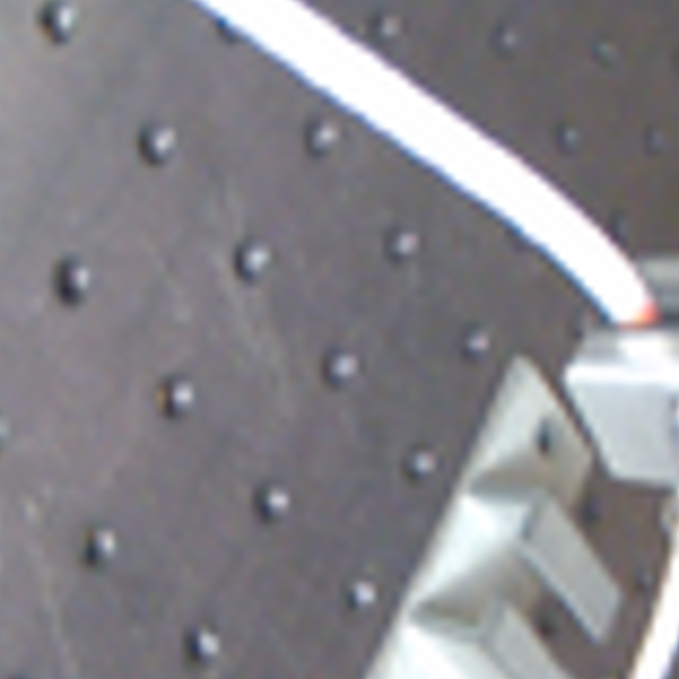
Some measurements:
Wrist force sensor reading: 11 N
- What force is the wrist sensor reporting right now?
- The wrist force sensor is reporting 11 N.
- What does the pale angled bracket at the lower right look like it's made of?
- Metal, or possibly plastic
- Please tell me the depth of the spot near (483,631) as seen from the camera. Use inches. Roughly is fine.
- 7 inches
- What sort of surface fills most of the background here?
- It is a dark grey-brown board with rows of small, evenly spaced holes or bumps.
- Judging from the image, how far is the point at (213,526) from the point at (169,161)? Use inches. Roughly is fine.
- 2 inches
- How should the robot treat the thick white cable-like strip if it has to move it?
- Hold it gently and avoid pulling or bending it sharply where it meets the pale block.
- Let me check the distance from the point at (13,535) to the spot near (483,631). Use inches. Roughly is fine.
- 3 inches
